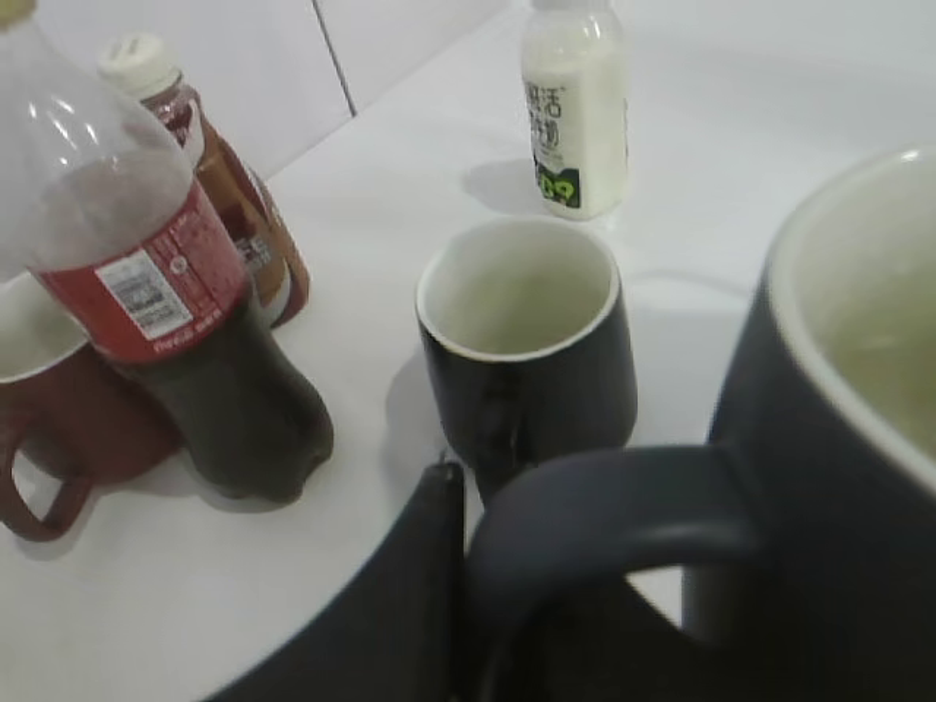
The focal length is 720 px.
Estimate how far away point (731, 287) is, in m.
0.373
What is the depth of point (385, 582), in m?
0.082
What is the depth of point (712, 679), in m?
0.063
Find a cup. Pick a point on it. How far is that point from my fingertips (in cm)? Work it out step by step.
Where the fingertips would meet: at (484, 539), depth ~ 12.0 cm
Cup: at (521, 299), depth ~ 31.9 cm
Forward = object depth - fingertip depth = 31.9 - 12.0 = 19.9 cm
Right of the fingertips ~ 2.1 cm
Down from the fingertips ~ -4.8 cm
Distance = sqrt(forward**2 + right**2 + down**2) = sqrt(19.9**2 + 2.1**2 + (-4.8)**2) = 20.6 cm
